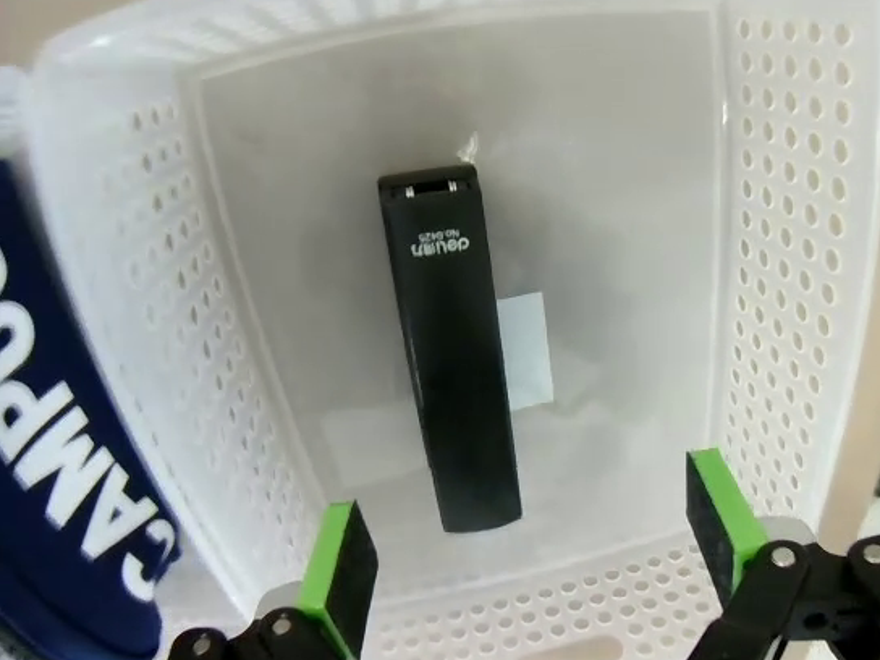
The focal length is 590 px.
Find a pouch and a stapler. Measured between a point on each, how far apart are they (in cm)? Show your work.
Pouch: pixel (55, 458), depth ≈ 16.7 cm
Stapler: pixel (450, 355), depth ≈ 19.1 cm
Offset across the image ≈ 15.0 cm
Depth offset = 19.1 − 16.7 = 2.4 cm
Total distance = √(offset across the image² + depth offset²) = √(15.0² + 2.4²) = 15.2 cm
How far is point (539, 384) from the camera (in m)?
0.245
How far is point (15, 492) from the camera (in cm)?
14.5
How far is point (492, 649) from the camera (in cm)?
25.1
